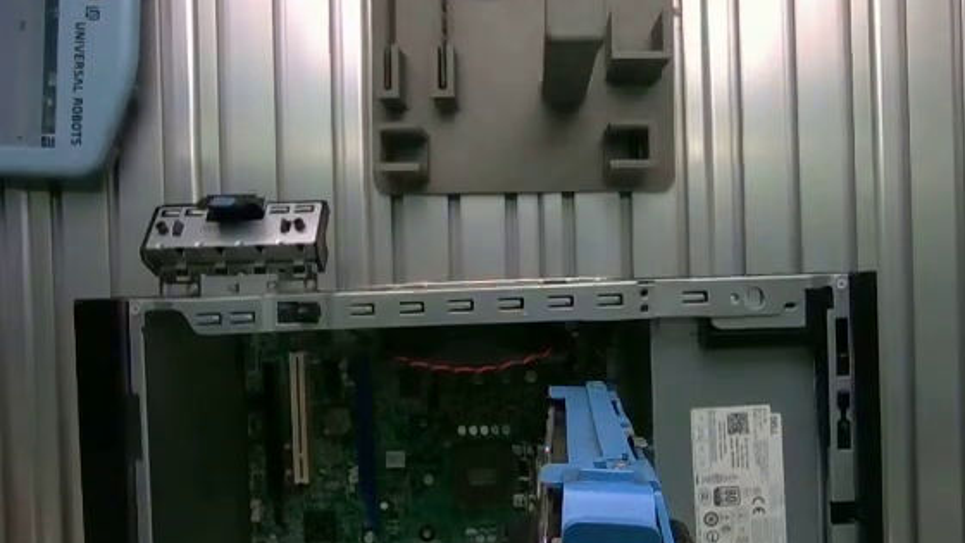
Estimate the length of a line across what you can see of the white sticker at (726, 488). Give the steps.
True size ≈ 4.2 cm
Edges: (693, 490), (782, 486)
Apparent size = sqrt((782 - 693)^2 + (490 - 486)^2) = 89 px
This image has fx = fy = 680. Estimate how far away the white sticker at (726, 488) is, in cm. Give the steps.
Depth = focal length * true size / apparent size = 680 * 4.2 / 89 = 32.1 cm
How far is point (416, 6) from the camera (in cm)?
46.4
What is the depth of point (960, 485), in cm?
47.7
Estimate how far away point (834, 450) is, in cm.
31.0
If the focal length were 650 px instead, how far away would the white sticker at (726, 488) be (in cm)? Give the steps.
Depth = focal length * true size / apparent size = 650 * 4.2 / 89 = 30.7 cm
